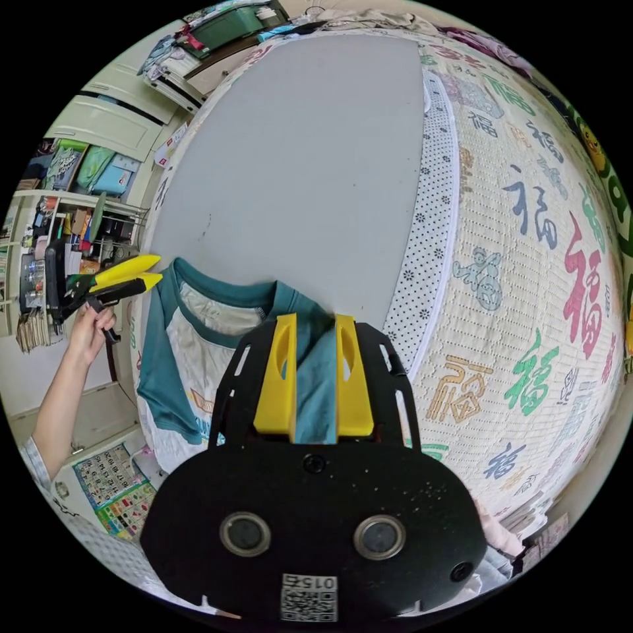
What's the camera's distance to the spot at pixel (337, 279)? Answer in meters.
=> The spot at pixel (337, 279) sits about 0.185 m away.
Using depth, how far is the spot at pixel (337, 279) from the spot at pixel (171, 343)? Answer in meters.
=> Straight line: 0.305 m.
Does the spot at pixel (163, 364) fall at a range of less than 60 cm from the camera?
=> yes
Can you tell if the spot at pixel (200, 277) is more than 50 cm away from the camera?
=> no
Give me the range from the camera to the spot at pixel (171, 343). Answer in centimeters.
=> It's about 26.7 cm away.
